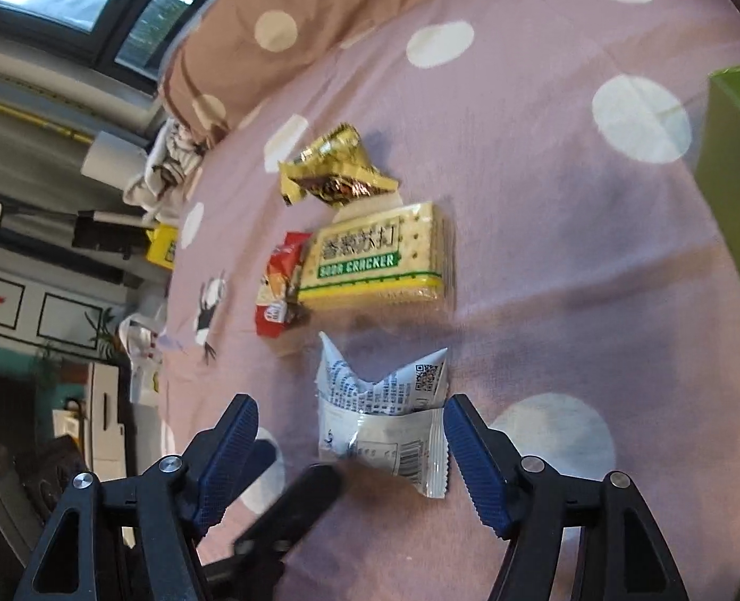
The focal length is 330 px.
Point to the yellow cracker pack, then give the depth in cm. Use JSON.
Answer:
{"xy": [375, 258], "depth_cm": 18.0}

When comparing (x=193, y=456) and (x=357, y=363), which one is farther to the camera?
(x=357, y=363)

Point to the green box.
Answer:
[737, 162]

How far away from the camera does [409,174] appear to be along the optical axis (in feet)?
0.662

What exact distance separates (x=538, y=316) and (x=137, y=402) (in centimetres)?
97.2

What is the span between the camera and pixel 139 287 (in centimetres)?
192.2

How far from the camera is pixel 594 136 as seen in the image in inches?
5.13

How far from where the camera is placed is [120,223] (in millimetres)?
957

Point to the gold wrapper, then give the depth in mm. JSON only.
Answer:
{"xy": [338, 172], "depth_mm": 205}

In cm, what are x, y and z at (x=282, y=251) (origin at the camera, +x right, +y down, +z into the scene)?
(-6.0, -3.5, 22.1)

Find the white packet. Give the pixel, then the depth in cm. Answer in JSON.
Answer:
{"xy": [381, 416], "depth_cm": 12.7}

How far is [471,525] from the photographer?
0.394ft

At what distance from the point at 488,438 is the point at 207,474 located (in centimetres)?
7.7

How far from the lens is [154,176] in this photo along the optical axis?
1.546 ft

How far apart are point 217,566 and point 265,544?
0.85 inches

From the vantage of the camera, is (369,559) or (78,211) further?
(78,211)

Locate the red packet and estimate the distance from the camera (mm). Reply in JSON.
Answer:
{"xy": [283, 279], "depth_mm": 220}

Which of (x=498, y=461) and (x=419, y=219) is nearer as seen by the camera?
(x=498, y=461)

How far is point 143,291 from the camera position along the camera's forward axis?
1.827 meters

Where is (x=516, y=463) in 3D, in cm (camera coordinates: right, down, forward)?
(4.0, 4.2, 7.3)

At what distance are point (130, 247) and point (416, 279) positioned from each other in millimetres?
1291

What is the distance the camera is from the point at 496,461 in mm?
74
